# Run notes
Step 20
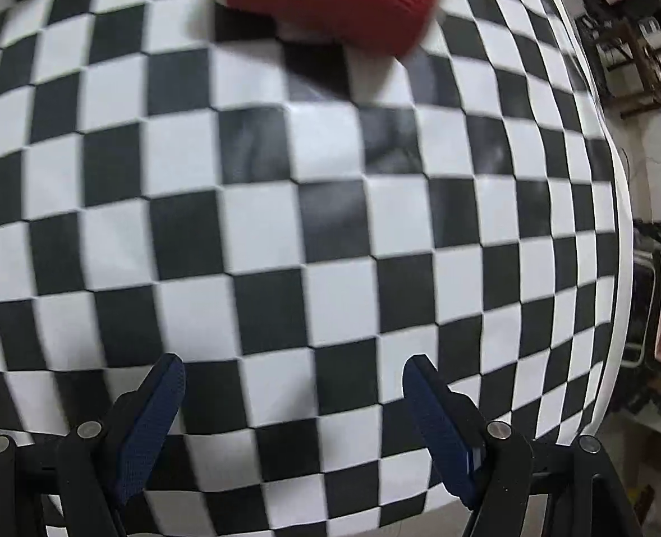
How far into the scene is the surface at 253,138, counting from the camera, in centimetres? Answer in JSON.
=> {"result_cm": 14.9}
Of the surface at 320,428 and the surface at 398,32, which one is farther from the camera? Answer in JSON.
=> {"result": "surface at 320,428"}
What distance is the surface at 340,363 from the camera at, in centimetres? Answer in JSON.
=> {"result_cm": 16.8}
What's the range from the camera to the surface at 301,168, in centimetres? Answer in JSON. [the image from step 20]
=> {"result_cm": 15.6}
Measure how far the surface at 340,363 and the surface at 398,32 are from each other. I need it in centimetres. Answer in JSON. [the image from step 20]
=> {"result_cm": 16.4}
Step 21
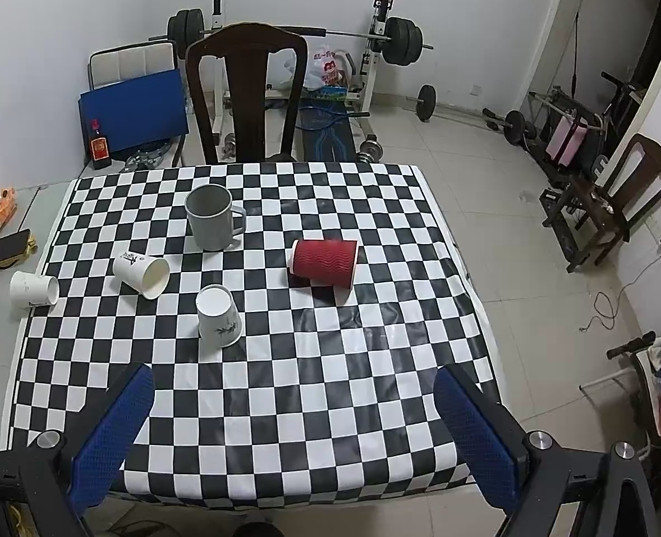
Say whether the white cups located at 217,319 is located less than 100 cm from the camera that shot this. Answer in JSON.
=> {"result": true}
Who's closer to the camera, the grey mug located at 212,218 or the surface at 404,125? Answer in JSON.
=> {"result": "grey mug located at 212,218"}
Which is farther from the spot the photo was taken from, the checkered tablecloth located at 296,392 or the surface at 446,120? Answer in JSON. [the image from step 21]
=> {"result": "surface at 446,120"}
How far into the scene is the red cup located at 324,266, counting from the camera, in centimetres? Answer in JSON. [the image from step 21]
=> {"result_cm": 55.7}
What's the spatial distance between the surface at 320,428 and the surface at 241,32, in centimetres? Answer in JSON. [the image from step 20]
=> {"result_cm": 21.0}
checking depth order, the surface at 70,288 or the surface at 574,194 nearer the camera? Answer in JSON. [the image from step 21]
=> {"result": "surface at 70,288"}
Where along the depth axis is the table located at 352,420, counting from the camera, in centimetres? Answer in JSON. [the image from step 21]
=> {"result_cm": 47.5}
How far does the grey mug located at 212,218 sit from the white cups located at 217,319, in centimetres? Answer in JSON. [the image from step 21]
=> {"result_cm": 18.0}
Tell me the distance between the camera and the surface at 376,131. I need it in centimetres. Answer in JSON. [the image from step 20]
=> {"result_cm": 16.5}
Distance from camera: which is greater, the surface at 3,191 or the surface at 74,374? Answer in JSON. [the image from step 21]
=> {"result": "surface at 3,191"}
